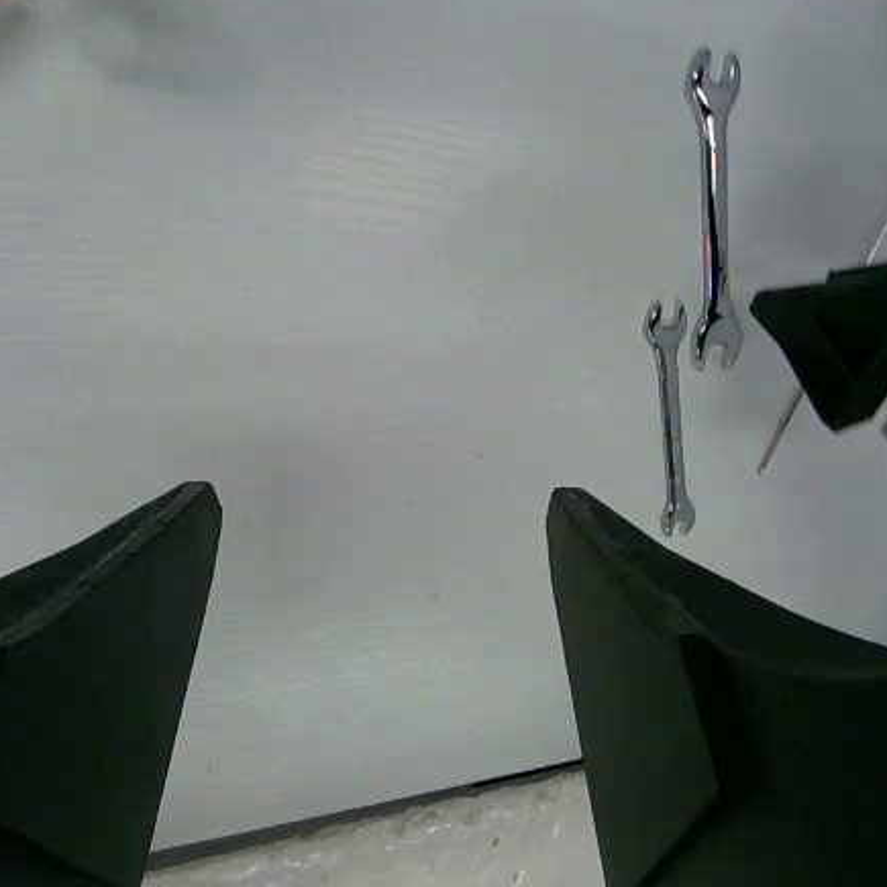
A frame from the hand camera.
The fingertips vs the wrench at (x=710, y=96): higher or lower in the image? lower
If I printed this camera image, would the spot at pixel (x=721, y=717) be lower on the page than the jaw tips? yes
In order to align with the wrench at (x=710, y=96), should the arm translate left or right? right
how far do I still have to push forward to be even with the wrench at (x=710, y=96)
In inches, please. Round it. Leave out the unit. 10
